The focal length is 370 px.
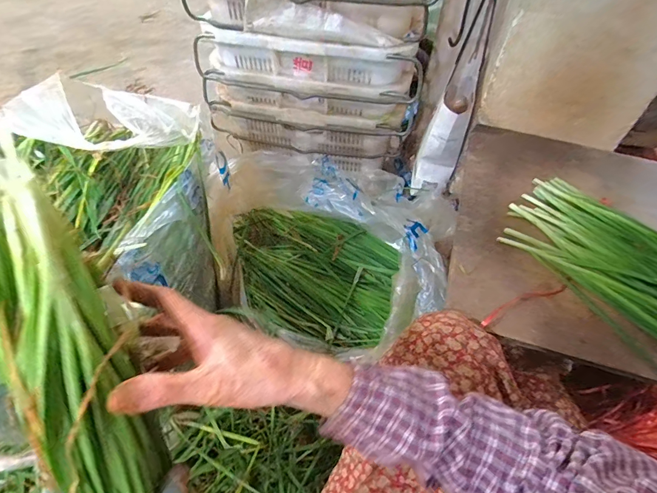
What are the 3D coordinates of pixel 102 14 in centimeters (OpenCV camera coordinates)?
(-118.6, -121.8, 192.4)

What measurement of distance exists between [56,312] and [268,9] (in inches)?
27.08

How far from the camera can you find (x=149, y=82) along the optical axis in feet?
5.067

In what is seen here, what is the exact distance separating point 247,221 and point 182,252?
34.0cm

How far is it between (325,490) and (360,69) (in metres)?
0.757

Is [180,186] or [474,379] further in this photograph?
[180,186]

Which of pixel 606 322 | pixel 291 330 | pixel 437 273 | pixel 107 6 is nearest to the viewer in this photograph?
pixel 606 322

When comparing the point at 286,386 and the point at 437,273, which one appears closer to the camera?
the point at 286,386

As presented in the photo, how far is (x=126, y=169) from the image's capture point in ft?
2.036

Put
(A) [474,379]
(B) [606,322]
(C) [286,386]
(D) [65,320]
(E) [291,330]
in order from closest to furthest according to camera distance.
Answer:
(D) [65,320] < (C) [286,386] < (A) [474,379] < (B) [606,322] < (E) [291,330]

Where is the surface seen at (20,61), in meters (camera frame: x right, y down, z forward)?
(-1.385, -0.831, 1.649)

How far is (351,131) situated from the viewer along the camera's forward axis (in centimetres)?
87.4

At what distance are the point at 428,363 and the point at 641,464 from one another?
7.74 inches

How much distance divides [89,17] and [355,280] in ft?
7.026

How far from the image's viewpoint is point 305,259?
0.825m

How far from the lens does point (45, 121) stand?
59.3 cm

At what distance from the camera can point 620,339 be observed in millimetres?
504

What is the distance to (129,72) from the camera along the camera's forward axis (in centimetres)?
159.1

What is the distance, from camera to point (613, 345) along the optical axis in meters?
0.501

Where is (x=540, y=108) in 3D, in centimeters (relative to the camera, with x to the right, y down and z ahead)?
(40.5, -26.4, 70.2)

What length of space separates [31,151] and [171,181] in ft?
0.789

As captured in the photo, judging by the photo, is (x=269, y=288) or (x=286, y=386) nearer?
(x=286, y=386)

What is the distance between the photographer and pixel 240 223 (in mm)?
894
